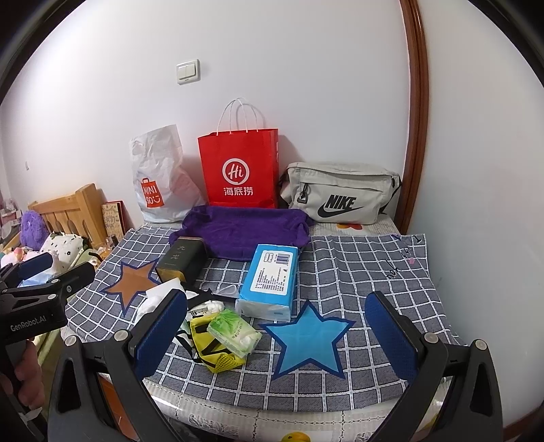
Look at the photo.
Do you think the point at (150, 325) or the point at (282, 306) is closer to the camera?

the point at (150, 325)

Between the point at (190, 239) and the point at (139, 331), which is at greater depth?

the point at (190, 239)

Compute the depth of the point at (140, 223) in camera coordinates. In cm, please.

89.7 centimetres

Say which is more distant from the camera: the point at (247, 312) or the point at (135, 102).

the point at (135, 102)

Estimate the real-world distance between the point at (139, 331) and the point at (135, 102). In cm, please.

92.7 centimetres

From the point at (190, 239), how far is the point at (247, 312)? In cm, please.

23.6 centimetres

